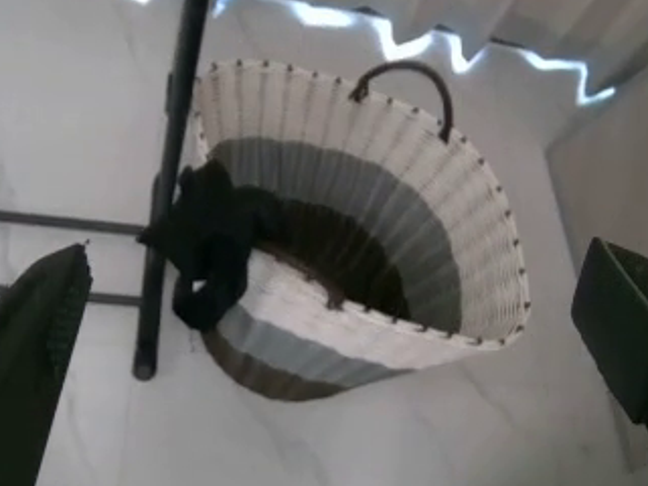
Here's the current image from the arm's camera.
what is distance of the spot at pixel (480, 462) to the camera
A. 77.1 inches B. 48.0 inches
B
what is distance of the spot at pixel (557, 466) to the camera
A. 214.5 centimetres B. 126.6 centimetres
B
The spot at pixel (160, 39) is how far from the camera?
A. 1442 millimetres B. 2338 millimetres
A
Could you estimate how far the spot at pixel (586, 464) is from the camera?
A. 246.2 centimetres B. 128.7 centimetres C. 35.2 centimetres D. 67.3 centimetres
B
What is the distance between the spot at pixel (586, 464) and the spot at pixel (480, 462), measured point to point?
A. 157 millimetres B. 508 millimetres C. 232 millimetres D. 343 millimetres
C
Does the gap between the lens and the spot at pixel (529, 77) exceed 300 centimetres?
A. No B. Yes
A
